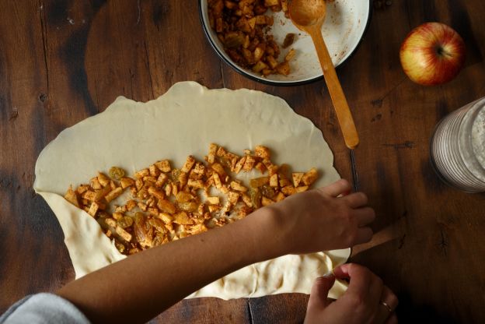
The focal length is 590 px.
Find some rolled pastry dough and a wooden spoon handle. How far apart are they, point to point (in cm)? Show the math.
Rolled pastry dough: at (174, 142), depth ≈ 74.1 cm
Wooden spoon handle: at (336, 91), depth ≈ 67.4 cm
Difference across the image ≈ 20.0 cm
Depth difference = 74.1 - 67.4 = 6.7 cm
Straight-line distance = sqrt(difference across the image^2 + depth difference^2) = sqrt(20.0^2 + 6.7^2) = 21.1 cm
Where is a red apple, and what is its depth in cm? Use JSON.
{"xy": [432, 54], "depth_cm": 69.3}
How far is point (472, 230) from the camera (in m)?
0.715
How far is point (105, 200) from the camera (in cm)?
73.7
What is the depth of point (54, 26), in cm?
76.2
